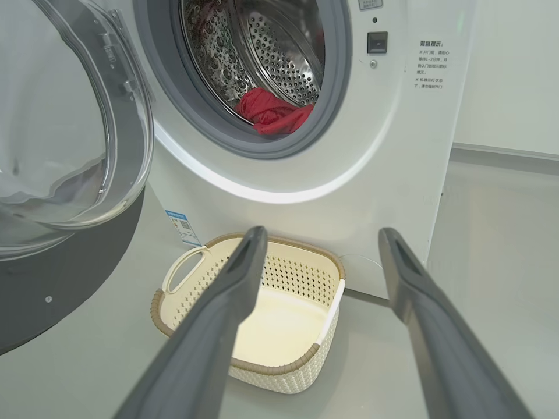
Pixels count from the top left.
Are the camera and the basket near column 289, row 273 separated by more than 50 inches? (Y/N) N.
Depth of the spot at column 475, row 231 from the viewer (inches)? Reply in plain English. The range from the camera to the spot at column 475, row 231 is 26.2 inches.
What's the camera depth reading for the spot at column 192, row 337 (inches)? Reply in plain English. The spot at column 192, row 337 sits 2.6 inches from the camera.
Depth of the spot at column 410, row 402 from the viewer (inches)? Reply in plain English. From the lens, the spot at column 410, row 402 is about 15.6 inches away.
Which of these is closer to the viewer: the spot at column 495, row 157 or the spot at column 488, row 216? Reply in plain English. The spot at column 495, row 157 and the spot at column 488, row 216 differ in depth, and the closer of them is the spot at column 488, row 216.
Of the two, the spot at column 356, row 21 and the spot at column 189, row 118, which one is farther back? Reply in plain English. Between the spot at column 356, row 21 and the spot at column 189, row 118, the one lying at greater depth is the spot at column 189, row 118.
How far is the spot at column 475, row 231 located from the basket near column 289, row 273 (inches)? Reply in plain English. The spot at column 475, row 231 and the basket near column 289, row 273 are 19.4 inches apart.
